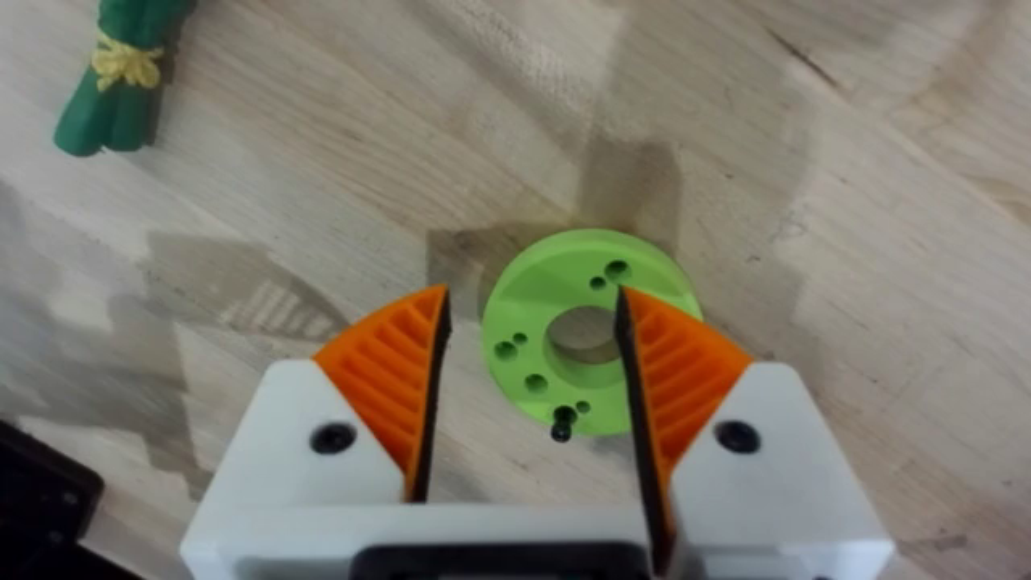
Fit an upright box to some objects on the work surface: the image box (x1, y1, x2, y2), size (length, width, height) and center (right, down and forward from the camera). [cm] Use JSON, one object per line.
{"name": "green plastic ring", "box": [482, 229, 701, 435], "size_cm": [8.6, 7.2, 1.9], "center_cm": [2.5, 1.3, 23.9]}
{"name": "black plastic part", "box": [551, 406, 578, 443], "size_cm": [0.8, 0.8, 2.9], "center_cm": [2.1, 5.2, 25.3]}

